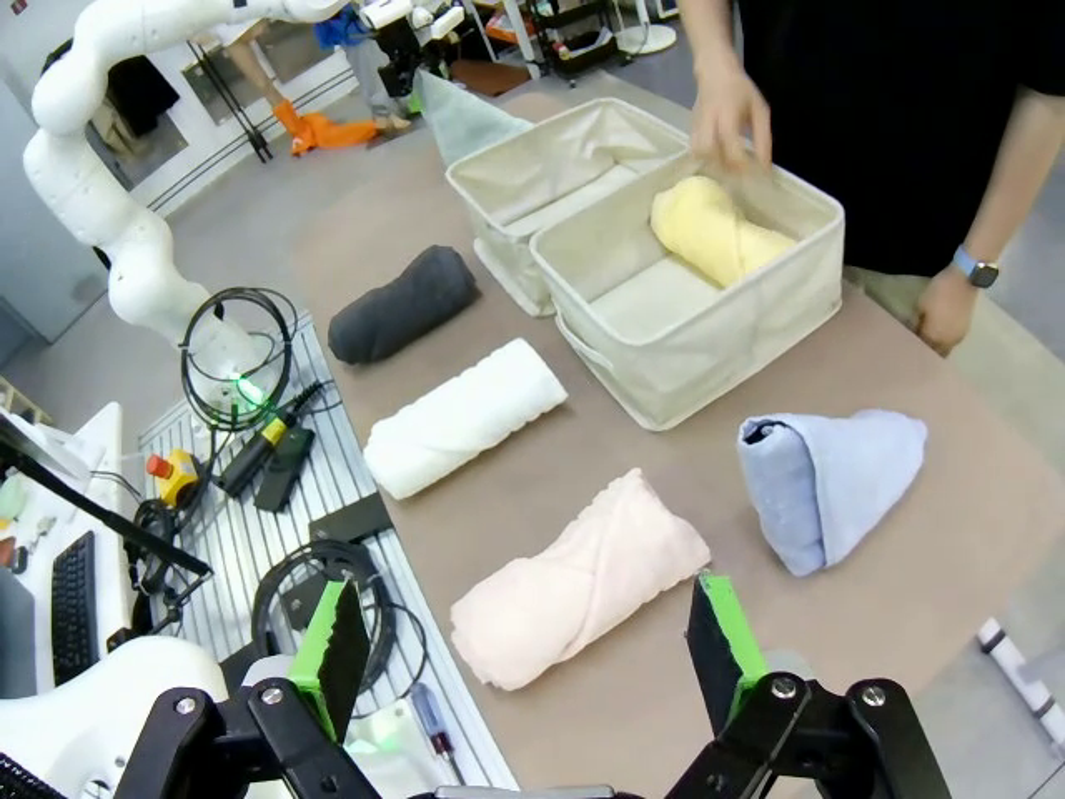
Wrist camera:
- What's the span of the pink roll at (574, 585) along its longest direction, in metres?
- Roughly 0.212 m.
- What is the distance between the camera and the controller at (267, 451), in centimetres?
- Roughly 95.7 cm.
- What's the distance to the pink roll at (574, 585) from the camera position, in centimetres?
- Roughly 46.9 cm.
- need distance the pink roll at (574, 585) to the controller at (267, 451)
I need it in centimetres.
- Roughly 69.2 cm.
